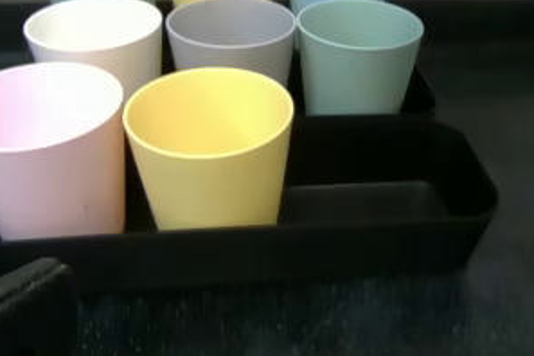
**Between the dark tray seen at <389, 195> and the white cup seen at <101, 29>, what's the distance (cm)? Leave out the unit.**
20.1

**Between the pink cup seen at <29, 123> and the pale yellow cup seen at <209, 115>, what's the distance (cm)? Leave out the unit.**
8.5

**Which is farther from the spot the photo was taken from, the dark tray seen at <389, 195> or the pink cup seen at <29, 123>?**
dark tray

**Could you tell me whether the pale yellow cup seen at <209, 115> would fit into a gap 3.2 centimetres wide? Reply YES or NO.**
NO

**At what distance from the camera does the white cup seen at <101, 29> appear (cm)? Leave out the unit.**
35.4

